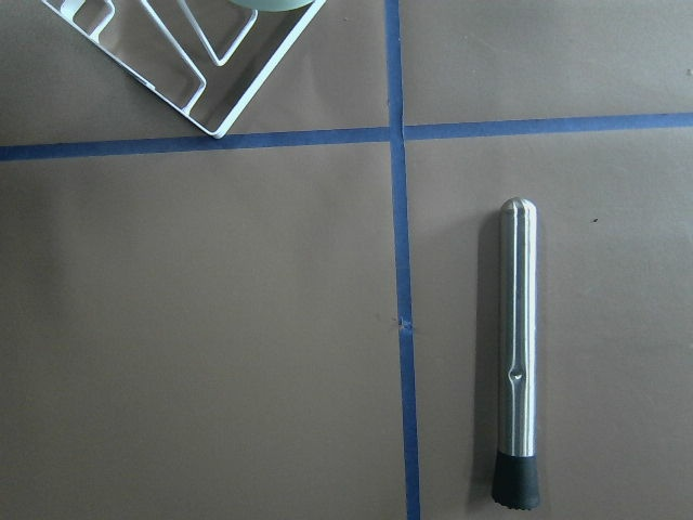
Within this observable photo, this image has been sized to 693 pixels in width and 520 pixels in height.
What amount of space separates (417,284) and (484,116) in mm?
125

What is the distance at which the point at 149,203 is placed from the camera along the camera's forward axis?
0.348m

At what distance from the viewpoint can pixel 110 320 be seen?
0.352 m

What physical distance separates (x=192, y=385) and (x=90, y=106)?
0.670 ft

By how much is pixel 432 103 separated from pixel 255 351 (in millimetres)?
212

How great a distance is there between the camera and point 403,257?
0.353 metres

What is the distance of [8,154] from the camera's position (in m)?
0.344

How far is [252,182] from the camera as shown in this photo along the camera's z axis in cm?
34.9

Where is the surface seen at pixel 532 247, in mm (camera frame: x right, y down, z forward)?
(125, -10, 340)

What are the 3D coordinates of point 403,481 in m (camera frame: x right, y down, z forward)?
(0.040, 0.157, 0.361)

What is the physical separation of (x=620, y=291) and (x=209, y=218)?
0.294 metres

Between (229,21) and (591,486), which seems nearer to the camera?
(229,21)

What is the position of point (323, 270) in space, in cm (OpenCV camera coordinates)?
(-1.7, 0.5, 35.2)

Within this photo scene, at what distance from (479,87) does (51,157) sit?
29.8cm

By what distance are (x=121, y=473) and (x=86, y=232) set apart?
0.173m

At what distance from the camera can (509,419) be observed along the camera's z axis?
1.122ft

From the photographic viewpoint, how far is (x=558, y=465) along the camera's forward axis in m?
0.362

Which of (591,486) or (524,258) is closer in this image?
(524,258)

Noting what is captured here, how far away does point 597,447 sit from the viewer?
36.2 centimetres

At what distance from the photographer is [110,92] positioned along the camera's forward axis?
343 mm
